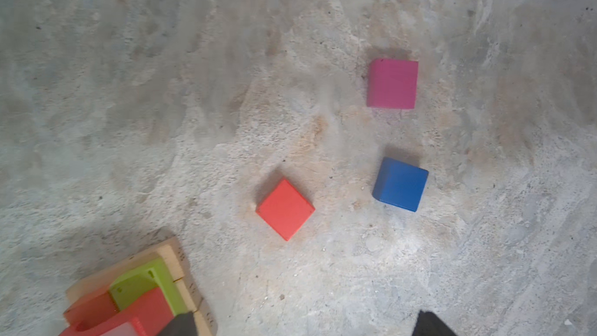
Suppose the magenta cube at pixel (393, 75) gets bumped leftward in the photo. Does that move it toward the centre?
yes
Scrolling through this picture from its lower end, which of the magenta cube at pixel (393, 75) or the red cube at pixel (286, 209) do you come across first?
the red cube
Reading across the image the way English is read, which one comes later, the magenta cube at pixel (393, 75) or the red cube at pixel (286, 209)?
the magenta cube
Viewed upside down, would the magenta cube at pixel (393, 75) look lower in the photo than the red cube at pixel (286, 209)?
yes
